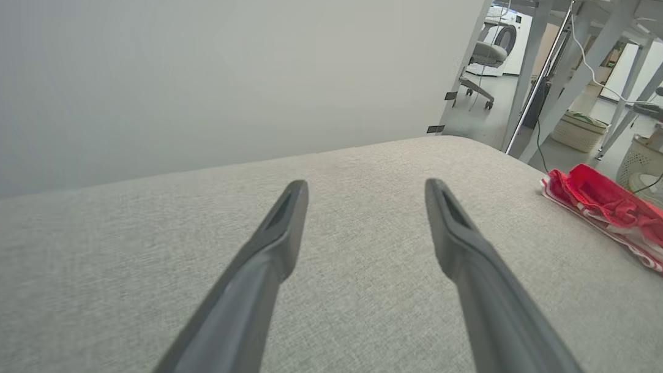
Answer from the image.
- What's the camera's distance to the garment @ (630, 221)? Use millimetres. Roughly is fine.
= 303
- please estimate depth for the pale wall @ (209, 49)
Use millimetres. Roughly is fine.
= 437
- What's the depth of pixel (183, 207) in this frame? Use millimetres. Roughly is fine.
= 257
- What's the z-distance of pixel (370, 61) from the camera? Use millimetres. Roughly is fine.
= 566
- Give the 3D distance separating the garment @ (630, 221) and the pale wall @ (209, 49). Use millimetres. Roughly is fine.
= 585
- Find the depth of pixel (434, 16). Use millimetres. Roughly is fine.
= 572
